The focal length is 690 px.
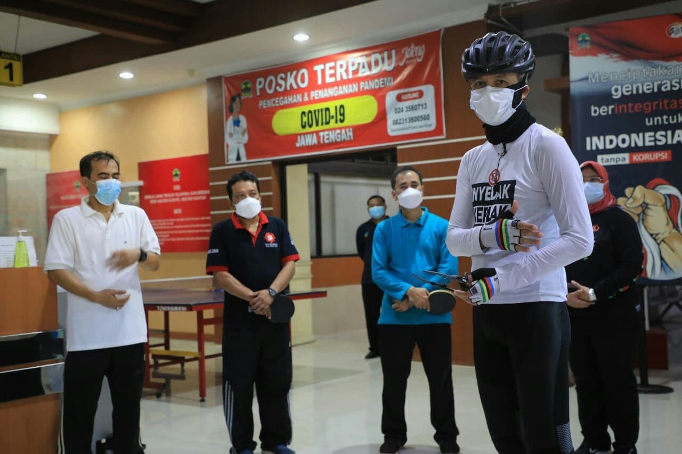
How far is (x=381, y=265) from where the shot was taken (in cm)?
412

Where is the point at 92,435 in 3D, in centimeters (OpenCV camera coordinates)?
(-124, 104, 345)

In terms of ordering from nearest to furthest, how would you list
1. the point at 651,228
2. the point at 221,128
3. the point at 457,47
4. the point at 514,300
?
the point at 514,300, the point at 651,228, the point at 457,47, the point at 221,128

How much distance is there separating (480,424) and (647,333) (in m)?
2.74

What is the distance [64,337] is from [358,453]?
180 centimetres

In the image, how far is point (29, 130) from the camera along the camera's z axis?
1068 centimetres

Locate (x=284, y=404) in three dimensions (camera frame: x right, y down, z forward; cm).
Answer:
(-33, 103, 402)

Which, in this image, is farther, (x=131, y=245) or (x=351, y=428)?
(x=351, y=428)

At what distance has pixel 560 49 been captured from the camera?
7238 mm

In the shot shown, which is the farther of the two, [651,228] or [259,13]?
[259,13]

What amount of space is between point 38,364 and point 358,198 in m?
8.30

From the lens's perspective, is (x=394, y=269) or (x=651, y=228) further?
(x=651, y=228)

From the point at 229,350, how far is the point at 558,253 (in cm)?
245

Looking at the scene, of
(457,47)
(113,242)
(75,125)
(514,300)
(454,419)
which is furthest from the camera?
(75,125)

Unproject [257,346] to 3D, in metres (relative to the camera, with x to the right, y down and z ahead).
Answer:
(-0.47, 0.67, 3.88)

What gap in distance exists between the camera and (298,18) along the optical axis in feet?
23.1

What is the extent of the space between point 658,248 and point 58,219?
4505mm

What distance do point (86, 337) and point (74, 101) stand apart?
8.47 meters

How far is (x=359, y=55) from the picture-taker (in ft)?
25.5

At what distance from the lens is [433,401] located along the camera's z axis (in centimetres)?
409

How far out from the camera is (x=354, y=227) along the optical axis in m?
11.3

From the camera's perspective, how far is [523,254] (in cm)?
190

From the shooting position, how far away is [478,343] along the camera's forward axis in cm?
204
